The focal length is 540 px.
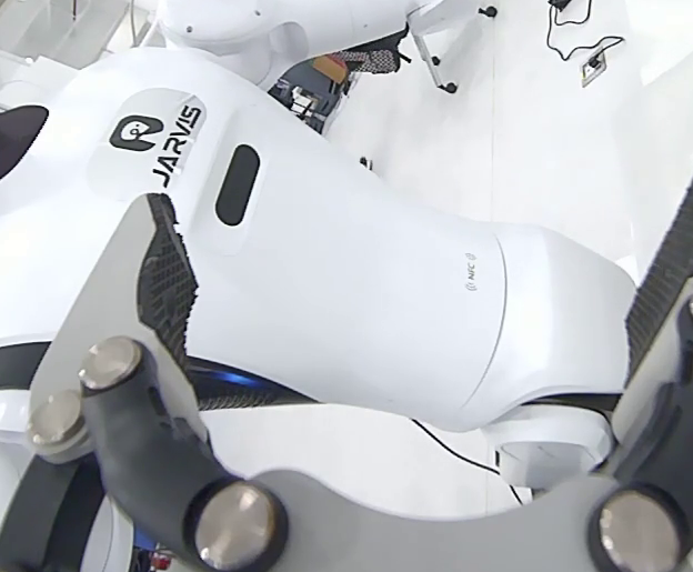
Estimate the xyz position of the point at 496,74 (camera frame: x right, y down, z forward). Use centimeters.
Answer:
(72.4, -106.2, 253.6)

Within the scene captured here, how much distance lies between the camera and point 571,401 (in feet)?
1.726

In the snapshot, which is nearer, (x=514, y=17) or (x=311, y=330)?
(x=311, y=330)

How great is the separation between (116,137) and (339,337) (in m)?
0.220

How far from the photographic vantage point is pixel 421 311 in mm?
475

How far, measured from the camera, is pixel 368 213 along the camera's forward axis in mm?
469

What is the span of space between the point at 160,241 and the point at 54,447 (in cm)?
3.9

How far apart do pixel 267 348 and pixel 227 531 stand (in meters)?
0.371

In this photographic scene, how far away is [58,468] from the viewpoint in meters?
0.084

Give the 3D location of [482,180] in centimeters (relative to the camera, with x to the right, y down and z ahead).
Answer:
(59.3, -47.2, 240.1)

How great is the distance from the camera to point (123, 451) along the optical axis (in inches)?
2.96

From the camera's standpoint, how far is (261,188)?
421 millimetres

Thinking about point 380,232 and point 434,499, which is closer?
point 380,232

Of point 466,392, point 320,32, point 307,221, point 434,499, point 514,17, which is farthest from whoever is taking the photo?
point 514,17

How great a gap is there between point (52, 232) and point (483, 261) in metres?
0.337

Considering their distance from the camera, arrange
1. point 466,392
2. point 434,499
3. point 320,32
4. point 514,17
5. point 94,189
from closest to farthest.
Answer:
point 94,189 → point 466,392 → point 320,32 → point 434,499 → point 514,17

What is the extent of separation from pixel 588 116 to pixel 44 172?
5.748 ft

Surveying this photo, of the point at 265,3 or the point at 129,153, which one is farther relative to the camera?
the point at 265,3

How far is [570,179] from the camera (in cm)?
175.8

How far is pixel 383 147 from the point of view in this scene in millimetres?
3734

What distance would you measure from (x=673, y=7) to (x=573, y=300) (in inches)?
14.46

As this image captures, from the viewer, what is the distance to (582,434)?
1.722 feet

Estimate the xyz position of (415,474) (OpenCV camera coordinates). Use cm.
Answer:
(24.5, 68.9, 213.0)
